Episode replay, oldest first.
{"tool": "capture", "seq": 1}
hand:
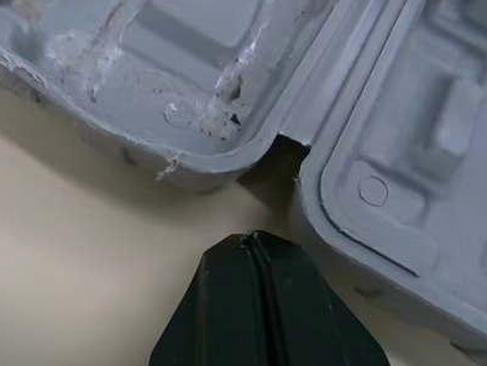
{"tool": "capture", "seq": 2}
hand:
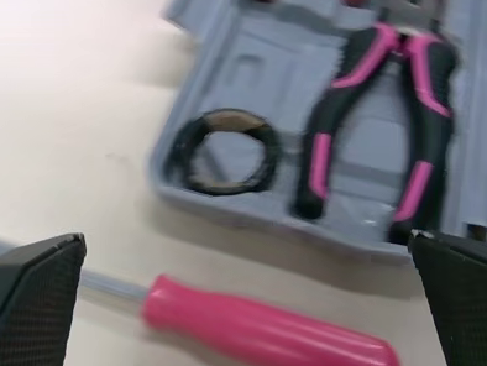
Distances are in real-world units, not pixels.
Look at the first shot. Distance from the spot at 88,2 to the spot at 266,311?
approx 3.7 inches
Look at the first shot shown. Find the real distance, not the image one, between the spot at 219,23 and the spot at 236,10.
Best guess: 0.3 inches.
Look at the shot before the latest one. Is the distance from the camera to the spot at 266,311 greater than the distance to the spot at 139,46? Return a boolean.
false
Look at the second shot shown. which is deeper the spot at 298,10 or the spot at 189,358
The spot at 298,10, by depth.
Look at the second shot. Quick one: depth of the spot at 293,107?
Close to 8.8 inches.
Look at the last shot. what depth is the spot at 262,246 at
Somewhere near 7.9 inches.
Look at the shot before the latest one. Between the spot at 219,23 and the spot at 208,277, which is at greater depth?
I'd go with the spot at 219,23.
